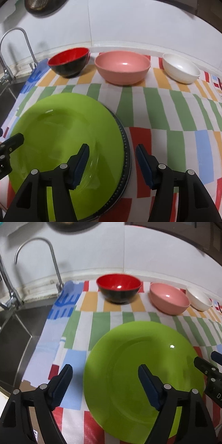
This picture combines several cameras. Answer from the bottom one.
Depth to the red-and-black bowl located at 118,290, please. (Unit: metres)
The red-and-black bowl located at 118,290 sits about 0.199 metres away.
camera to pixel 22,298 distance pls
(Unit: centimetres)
It's 34.0 centimetres away.
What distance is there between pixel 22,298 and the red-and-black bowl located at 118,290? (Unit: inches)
About 17.8 inches, straight-line.
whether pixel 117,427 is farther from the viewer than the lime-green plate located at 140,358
no
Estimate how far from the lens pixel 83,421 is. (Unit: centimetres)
It's about 10.3 centimetres away.
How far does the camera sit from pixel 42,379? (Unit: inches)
5.5 inches.
